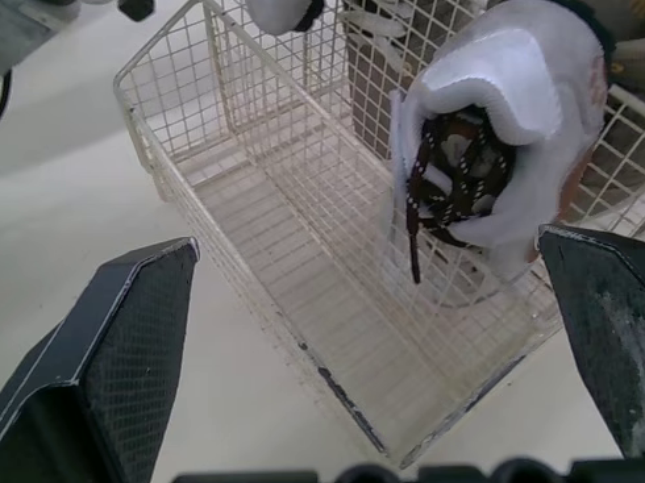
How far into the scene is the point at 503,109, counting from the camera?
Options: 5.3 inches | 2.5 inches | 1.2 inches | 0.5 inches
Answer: 5.3 inches
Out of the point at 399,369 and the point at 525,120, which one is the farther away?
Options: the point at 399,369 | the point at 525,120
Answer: the point at 399,369
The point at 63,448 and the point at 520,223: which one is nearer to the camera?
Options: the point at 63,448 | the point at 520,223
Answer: the point at 63,448
